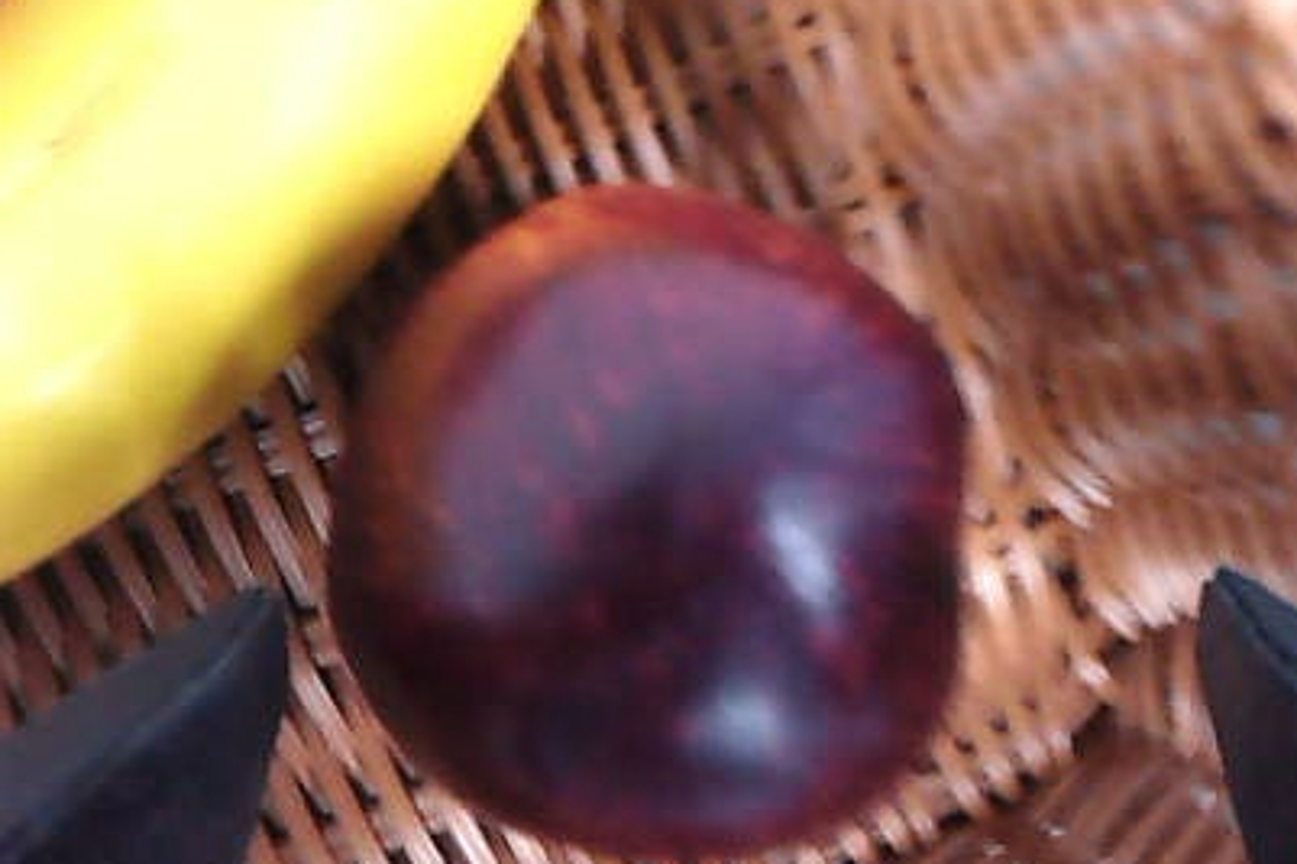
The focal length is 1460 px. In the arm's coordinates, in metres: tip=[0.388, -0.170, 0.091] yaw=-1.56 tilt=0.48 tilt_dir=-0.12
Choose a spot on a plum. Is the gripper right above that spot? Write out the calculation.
Plum: pixel (654, 512)
Going straight down, the gripper lands at: (761, 620)
Error right in the picture ≈ -0.009 m
Error up in the picture ≈ 0.010 m
Picture right, in the arm's axes = (cos(yaw), sin(yaw)) = (cos(-1.56), sin(-1.56)) = (0.011, -1.000)
Picture up, in the arm's axes = (-sin(yaw), cos(yaw)) = (1.000, 0.011)
Move = error right * picture right + error up * picture up = -0.009 * (0.011, -1.000) + 0.010 * (1.000, 0.011) = (0.010, 0.009) m
Goal = tip + move = (0.388, -0.170) + (0.010, 0.009) = (0.398, -0.161) m
Length of the move = sqrt(0.010^2 + 0.009^2) = 0.013 m
Lined up (within 0.02 m)? 0.013 < 0.02, so yes
